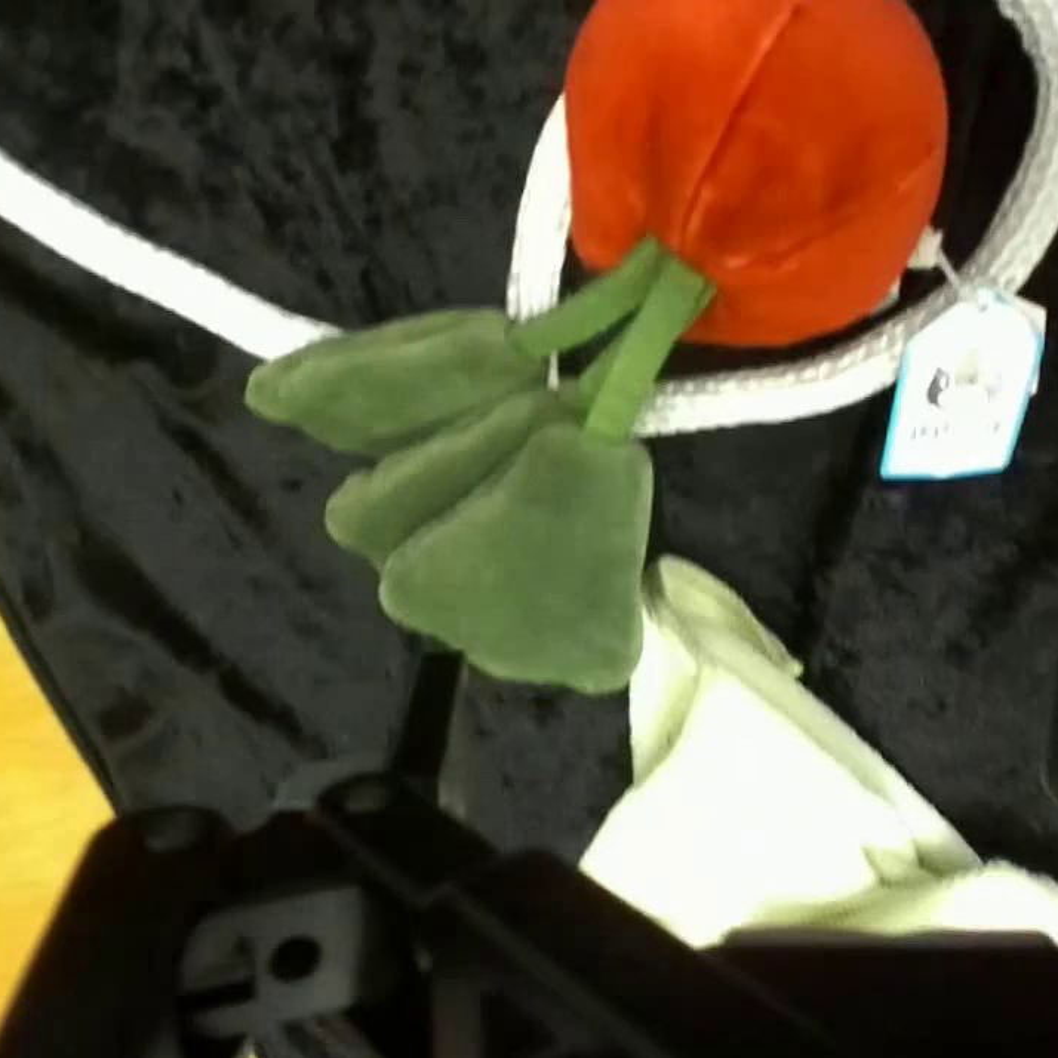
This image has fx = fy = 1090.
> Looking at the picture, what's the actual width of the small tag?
3.3 cm.
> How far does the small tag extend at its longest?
5.0 cm.
